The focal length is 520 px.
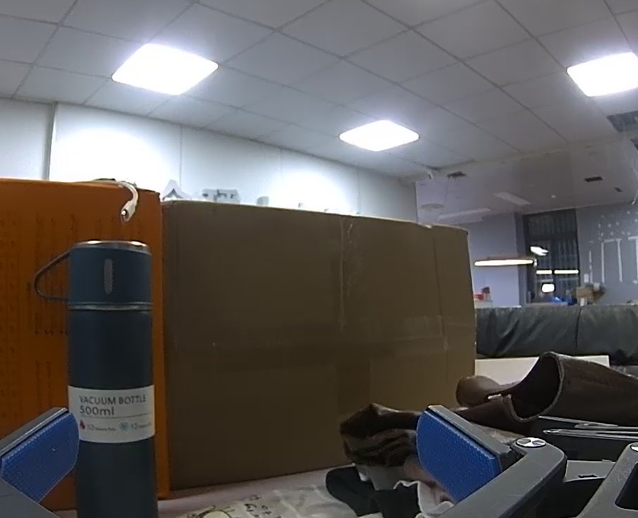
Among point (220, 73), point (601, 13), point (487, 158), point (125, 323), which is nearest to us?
point (125, 323)

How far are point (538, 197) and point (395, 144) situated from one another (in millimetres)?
2075

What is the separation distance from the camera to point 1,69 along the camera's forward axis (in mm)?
2949

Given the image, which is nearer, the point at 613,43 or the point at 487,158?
the point at 613,43

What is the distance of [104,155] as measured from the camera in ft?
12.600

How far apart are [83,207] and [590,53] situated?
12.247ft

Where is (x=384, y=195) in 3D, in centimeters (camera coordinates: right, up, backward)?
(74.6, 71.9, -591.2)

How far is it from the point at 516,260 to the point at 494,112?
6.862ft

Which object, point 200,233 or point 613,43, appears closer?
point 200,233

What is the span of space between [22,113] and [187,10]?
1696 mm

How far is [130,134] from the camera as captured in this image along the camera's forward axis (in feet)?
13.175

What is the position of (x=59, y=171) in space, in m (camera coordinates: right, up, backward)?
(-1.937, 0.687, -3.567)

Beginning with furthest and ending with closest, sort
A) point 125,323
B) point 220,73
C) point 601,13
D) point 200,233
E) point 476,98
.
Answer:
point 476,98
point 220,73
point 601,13
point 200,233
point 125,323

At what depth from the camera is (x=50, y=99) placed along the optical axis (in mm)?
3556

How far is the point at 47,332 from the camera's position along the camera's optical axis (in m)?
0.357

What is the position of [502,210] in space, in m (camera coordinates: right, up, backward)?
(2.194, 0.587, -5.962)

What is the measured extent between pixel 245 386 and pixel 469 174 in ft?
18.812

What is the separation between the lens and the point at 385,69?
11.783ft

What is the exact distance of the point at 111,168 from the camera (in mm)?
3871

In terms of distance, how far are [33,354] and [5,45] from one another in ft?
10.673

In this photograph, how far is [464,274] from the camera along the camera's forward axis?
0.643 meters

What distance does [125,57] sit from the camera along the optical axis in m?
3.134

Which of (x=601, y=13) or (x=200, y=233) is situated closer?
(x=200, y=233)
